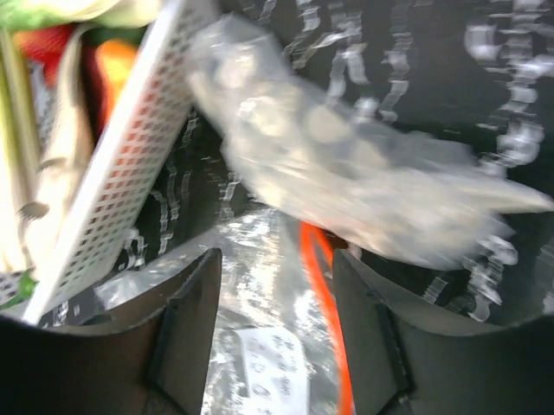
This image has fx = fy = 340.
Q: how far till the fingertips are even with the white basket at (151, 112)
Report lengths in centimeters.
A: 12.7 centimetres
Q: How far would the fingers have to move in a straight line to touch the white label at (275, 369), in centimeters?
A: 18.2 centimetres
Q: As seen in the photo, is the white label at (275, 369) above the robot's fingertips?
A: No
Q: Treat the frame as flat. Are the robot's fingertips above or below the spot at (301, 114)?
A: Below
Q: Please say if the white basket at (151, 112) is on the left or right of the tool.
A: Left
